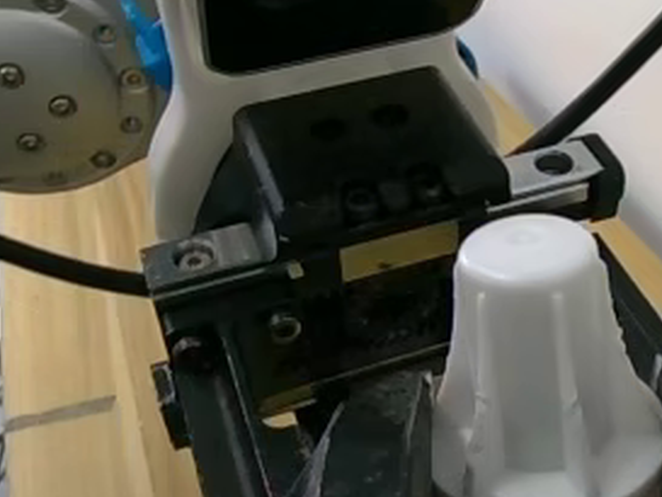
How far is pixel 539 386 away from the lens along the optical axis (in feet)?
0.284

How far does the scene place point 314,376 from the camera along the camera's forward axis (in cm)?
15.6

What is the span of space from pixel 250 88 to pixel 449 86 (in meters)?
0.032

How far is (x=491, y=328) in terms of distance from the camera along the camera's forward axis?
87mm

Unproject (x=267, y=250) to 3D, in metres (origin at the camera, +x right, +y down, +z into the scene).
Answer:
(-0.009, 0.001, 0.143)

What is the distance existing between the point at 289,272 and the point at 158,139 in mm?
38

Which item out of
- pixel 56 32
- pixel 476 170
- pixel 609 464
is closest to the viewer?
pixel 609 464

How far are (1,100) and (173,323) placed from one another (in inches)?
3.25

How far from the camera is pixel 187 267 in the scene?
0.144 m

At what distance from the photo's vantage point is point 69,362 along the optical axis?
1.430 feet

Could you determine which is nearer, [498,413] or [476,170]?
[498,413]

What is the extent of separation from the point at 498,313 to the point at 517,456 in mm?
15

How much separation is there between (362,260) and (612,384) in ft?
0.196

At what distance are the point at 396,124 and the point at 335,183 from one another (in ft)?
0.053

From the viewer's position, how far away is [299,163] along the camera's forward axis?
0.144 meters

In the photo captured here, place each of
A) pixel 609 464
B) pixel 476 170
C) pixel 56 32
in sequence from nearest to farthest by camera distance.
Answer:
pixel 609 464 → pixel 476 170 → pixel 56 32

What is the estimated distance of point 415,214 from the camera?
0.140 meters

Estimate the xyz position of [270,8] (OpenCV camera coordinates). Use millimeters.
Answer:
(-7, -30, 124)

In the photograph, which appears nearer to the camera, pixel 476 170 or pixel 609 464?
pixel 609 464

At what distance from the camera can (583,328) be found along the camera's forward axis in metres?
0.085

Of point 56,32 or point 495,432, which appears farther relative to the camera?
point 56,32

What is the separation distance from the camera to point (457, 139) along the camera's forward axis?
14.7cm

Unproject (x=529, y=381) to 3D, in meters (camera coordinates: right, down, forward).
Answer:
(0.019, 0.013, 0.087)
